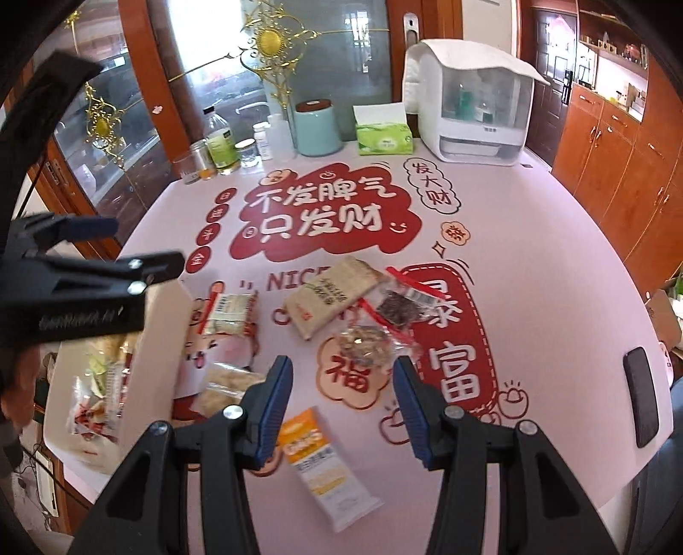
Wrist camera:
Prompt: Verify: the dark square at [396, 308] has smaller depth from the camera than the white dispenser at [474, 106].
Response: yes

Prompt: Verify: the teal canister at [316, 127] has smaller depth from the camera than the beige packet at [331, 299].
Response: no

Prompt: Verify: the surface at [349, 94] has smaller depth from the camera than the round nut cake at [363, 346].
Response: no

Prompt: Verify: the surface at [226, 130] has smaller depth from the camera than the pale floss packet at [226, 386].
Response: no

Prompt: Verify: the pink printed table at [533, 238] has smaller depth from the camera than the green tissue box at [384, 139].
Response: yes

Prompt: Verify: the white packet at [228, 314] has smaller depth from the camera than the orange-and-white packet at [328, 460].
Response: no

